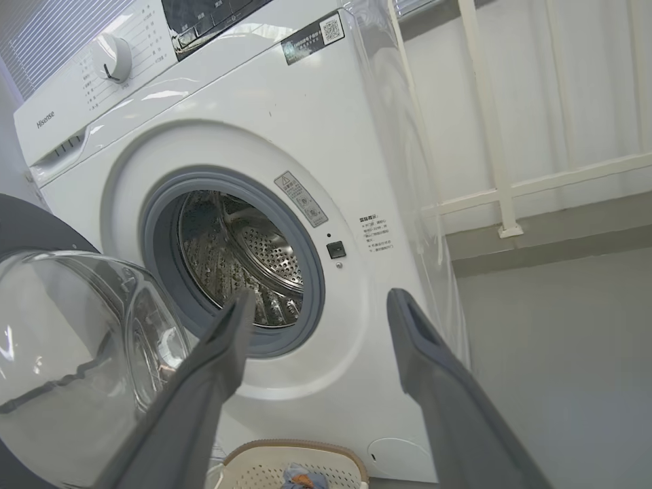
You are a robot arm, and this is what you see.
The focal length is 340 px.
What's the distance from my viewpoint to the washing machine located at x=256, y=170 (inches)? ~17 inches
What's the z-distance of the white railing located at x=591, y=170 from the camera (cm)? ~102 centimetres
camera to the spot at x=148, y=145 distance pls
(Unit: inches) ~18 inches
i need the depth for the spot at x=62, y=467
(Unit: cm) ~27 centimetres
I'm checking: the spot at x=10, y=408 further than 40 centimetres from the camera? No
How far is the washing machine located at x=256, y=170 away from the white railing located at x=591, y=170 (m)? ~1.07 metres
